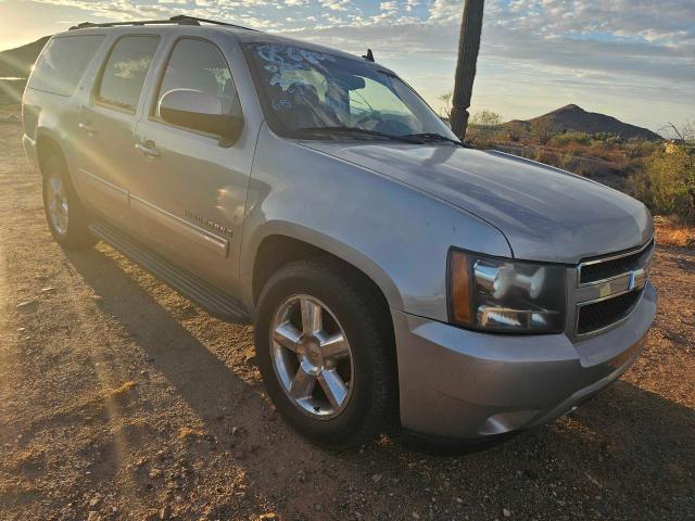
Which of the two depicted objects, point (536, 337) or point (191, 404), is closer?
point (536, 337)

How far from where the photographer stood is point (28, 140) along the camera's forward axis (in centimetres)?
534

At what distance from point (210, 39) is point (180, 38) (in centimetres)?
37

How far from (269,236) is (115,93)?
7.13 ft

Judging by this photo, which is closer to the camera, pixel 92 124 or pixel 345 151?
pixel 345 151

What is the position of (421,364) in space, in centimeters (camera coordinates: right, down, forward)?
(27, 38, 196)

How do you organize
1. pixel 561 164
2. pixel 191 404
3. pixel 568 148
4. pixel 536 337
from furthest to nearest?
pixel 568 148, pixel 561 164, pixel 191 404, pixel 536 337

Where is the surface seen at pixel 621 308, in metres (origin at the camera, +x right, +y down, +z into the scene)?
(1.17, 0.21, 2.29)

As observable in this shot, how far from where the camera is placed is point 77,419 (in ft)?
8.57

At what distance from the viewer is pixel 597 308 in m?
2.11

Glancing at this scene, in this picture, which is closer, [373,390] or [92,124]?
[373,390]

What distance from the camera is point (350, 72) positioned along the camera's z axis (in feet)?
11.4

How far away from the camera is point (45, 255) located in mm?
4875

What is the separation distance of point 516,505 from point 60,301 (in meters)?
3.37

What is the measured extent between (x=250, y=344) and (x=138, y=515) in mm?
1514

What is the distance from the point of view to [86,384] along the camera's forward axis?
291cm

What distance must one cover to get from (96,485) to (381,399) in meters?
1.23

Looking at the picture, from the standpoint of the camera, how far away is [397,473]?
2.39m

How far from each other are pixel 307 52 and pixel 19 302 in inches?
107

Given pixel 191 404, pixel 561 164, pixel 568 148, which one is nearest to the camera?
pixel 191 404

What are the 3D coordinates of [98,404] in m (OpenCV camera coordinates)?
(-1.28, 0.74, 2.75)

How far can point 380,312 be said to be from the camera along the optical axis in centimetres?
216

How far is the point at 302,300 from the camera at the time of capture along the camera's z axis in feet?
7.98
